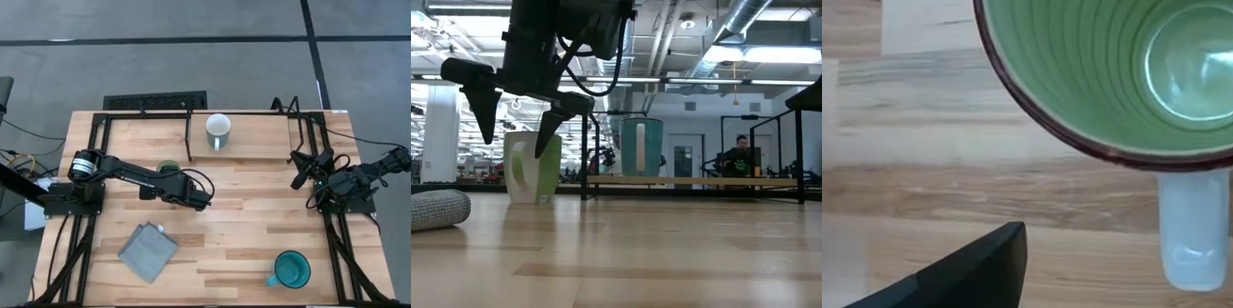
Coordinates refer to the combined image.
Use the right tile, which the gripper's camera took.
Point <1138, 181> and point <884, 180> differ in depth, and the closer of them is point <1138, 181>.
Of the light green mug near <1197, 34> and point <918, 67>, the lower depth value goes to the light green mug near <1197, 34>.
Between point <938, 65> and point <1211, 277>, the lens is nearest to point <1211, 277>.
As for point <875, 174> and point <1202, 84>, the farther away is point <875, 174>.
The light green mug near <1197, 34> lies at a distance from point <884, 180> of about 0.180m.
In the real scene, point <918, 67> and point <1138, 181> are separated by 0.135m, point to point.
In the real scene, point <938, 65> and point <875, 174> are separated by 0.071m, point to point.
